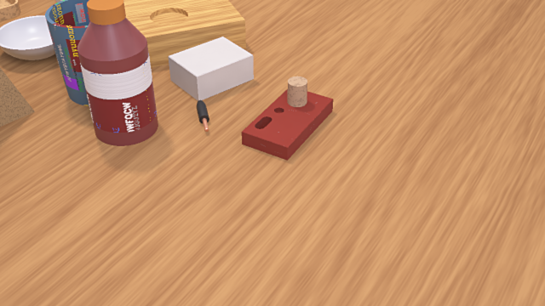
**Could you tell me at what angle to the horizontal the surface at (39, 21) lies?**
66 degrees.

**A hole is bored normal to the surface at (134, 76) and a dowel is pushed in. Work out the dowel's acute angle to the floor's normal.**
90 degrees.

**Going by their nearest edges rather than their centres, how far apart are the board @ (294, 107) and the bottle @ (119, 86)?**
8.4 cm.

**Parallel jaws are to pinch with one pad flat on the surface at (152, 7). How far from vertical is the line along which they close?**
1 degree.

